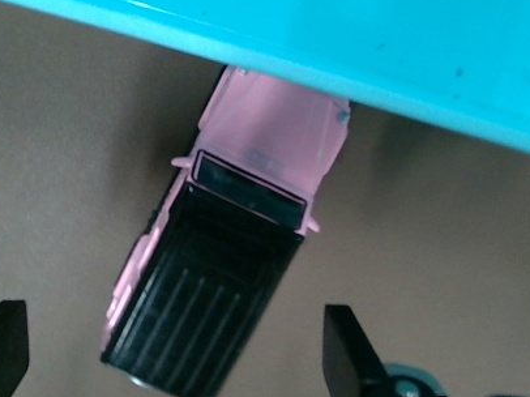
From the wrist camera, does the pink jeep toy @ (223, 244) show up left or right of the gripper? Right.
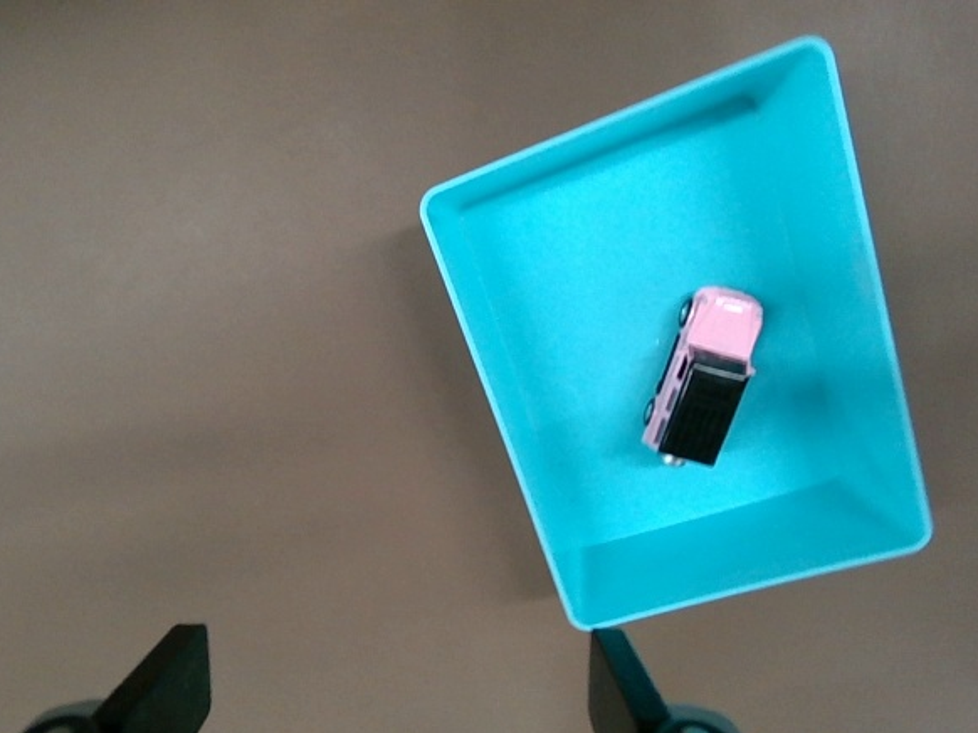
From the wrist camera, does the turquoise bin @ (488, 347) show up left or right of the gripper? Right.
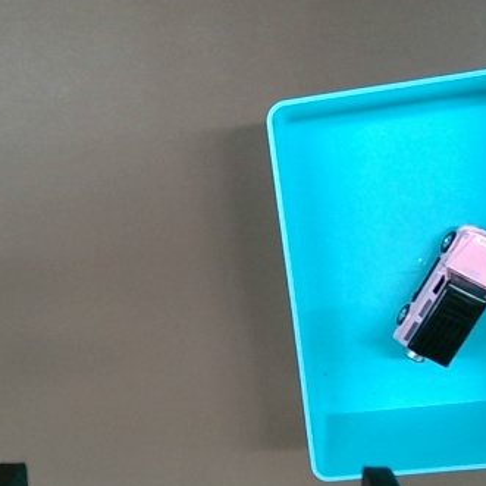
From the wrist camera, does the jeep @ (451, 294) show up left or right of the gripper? Right.
